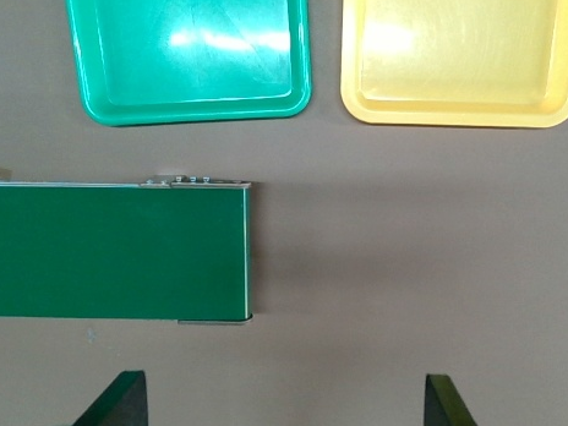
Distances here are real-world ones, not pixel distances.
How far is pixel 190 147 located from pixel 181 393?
32.9 cm

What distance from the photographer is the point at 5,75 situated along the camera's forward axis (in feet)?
1.842

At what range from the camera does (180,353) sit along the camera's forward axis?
62.9 cm

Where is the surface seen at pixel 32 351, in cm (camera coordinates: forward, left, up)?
(64.3, 32.8, -18.2)

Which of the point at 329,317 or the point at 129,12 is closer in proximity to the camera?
the point at 129,12

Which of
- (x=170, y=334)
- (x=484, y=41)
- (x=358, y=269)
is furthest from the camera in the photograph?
(x=170, y=334)

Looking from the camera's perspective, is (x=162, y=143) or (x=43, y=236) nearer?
(x=43, y=236)

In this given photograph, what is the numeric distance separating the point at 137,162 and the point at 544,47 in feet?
1.596

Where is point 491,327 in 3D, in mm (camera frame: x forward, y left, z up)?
(592, -268, -148)

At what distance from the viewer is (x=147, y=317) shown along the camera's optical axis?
542 millimetres

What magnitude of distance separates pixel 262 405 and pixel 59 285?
300mm

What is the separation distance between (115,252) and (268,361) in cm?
24.2

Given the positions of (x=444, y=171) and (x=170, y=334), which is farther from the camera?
(x=170, y=334)

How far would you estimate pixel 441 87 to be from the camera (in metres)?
0.530

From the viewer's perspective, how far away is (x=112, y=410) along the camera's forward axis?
0.424 feet

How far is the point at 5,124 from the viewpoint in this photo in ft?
1.886

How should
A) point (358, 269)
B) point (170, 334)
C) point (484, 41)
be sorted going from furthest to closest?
point (170, 334) → point (358, 269) → point (484, 41)

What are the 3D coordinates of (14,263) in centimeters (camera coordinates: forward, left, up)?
(53.7, 29.3, -5.5)

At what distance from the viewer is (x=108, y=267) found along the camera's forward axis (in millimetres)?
532

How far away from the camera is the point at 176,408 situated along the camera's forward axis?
0.649 metres

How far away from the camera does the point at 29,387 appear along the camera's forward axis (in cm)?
65.6

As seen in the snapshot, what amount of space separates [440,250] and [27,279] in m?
0.476

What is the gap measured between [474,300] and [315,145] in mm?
282
